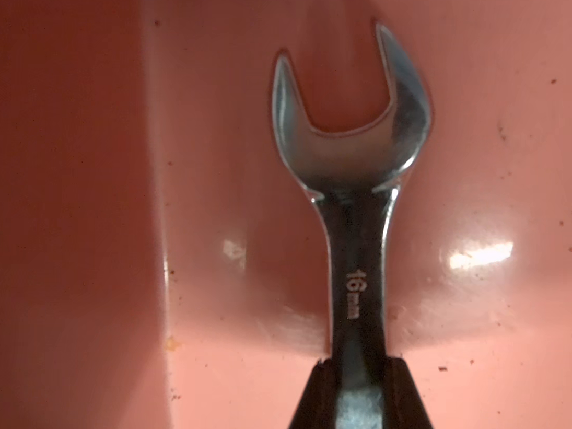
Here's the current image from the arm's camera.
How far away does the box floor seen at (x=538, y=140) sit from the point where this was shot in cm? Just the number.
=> 7.0
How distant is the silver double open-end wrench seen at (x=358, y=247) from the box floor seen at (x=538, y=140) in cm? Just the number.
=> 4.8
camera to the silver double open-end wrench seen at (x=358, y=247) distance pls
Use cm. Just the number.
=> 8.0
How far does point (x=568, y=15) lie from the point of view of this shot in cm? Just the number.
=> 6.0
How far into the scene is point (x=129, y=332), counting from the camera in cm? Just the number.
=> 10.2
